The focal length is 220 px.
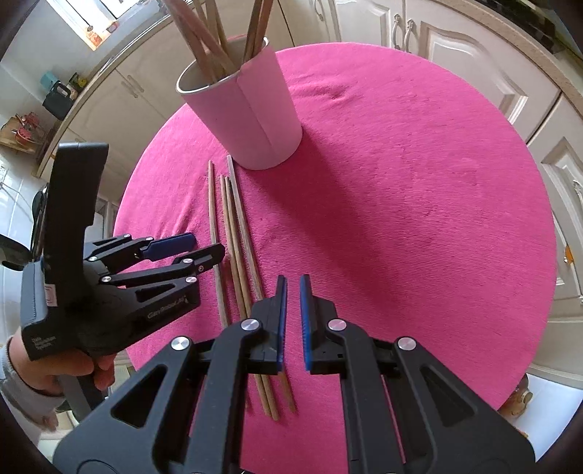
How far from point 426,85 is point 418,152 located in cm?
11.3

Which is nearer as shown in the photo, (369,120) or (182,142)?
(369,120)

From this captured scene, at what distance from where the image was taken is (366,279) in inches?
6.32

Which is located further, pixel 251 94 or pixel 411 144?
pixel 411 144

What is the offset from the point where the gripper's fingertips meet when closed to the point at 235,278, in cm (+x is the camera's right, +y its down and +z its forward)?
(-4.9, 0.8, 5.4)

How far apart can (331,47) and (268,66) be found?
22.2 cm

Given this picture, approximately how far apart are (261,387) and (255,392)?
0.034ft

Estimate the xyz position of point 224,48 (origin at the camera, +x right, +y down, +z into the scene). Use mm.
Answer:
(-57, -148, 139)

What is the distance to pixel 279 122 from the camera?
172 millimetres

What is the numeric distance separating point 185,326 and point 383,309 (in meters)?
0.178

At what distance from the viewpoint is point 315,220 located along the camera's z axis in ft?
0.607

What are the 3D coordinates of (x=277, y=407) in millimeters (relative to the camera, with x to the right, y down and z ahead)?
(-13, 151, 142)

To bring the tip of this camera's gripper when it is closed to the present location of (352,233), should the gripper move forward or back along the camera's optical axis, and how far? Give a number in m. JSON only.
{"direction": "forward", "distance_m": 0.045}

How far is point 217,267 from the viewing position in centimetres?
19.1

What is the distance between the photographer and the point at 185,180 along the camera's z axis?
23.9 centimetres

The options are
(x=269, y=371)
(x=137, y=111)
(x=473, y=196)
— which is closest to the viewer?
(x=269, y=371)

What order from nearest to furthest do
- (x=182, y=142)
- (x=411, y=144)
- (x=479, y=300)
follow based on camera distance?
(x=479, y=300) → (x=411, y=144) → (x=182, y=142)

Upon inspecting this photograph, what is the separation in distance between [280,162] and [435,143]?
0.510 ft

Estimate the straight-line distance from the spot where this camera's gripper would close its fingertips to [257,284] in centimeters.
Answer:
5.8

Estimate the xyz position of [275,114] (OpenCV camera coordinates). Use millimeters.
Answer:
(-14, -88, 163)

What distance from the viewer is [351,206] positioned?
0.181 metres

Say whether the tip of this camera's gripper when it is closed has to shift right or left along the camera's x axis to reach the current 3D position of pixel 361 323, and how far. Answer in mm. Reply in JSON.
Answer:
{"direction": "right", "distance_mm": 50}

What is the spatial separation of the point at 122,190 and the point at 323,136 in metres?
1.587

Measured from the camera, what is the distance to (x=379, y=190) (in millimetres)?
179

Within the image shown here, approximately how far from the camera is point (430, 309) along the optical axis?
0.139 m

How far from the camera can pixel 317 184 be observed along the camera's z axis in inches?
7.66

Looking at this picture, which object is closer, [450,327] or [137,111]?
[450,327]
